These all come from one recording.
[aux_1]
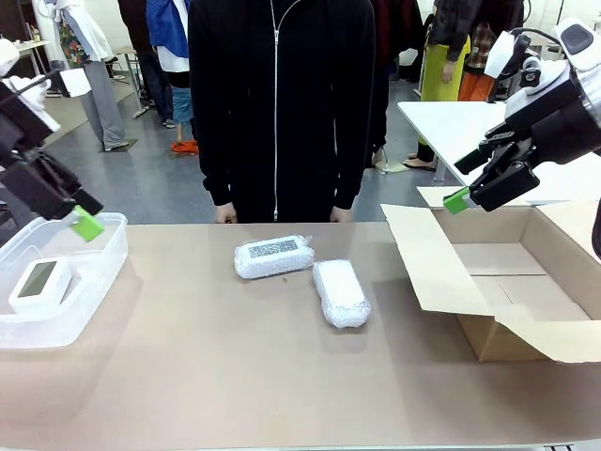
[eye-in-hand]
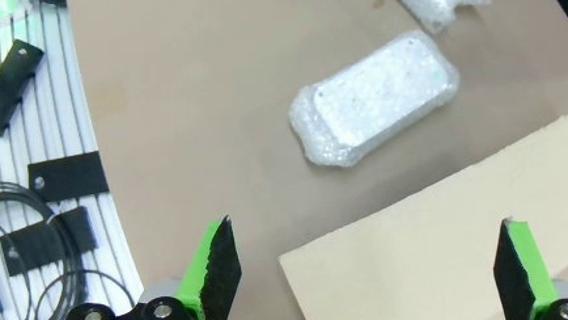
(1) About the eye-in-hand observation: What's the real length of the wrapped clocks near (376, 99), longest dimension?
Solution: 17.3 cm
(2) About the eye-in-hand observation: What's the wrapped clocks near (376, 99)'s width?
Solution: 8.0 cm
